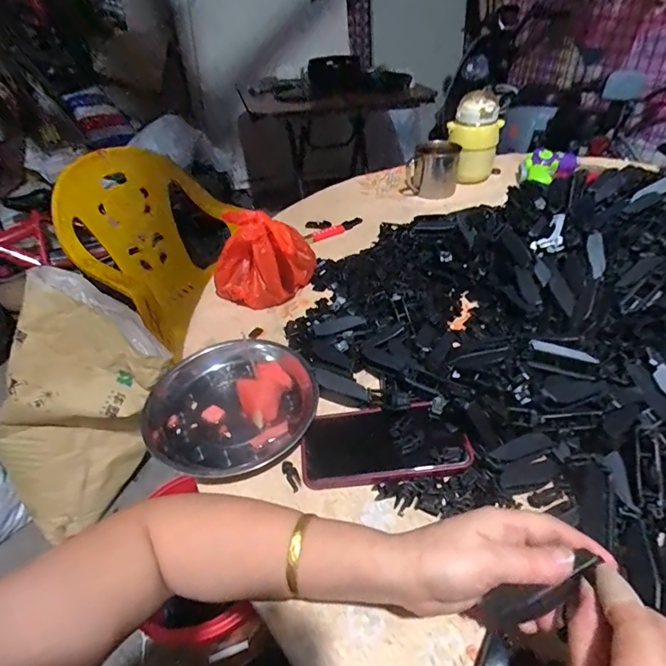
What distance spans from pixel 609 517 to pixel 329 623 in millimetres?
238

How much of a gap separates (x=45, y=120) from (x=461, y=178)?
130.4 centimetres

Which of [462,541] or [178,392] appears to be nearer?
[462,541]

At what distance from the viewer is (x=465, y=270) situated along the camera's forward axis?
0.611 m

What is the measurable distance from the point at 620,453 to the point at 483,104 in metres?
0.729

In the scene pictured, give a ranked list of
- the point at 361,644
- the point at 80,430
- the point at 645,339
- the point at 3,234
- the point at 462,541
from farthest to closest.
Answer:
the point at 3,234
the point at 80,430
the point at 645,339
the point at 361,644
the point at 462,541

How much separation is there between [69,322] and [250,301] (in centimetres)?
59.8

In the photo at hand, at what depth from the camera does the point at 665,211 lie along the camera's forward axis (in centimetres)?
53.7

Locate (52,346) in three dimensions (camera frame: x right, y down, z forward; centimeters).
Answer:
(-65.6, 3.1, 94.9)

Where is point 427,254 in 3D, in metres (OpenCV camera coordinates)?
(0.150, -0.125, 0.659)

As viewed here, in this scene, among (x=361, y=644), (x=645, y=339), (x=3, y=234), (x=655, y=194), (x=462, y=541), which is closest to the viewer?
(x=462, y=541)

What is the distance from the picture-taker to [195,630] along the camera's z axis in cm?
65.6

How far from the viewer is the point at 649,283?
48.0 cm

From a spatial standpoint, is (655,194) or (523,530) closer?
(523,530)

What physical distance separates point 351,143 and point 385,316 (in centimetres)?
206.8

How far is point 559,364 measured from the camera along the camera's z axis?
1.417 ft

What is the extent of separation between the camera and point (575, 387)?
40.2cm

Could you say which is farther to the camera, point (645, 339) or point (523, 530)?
point (645, 339)

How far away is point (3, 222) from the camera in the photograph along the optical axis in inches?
55.98

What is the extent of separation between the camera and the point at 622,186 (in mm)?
581

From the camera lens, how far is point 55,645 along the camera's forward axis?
0.230 m

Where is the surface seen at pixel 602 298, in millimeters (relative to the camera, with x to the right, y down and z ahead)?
(311, -40, 487)

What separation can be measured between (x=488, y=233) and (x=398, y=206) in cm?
28.3
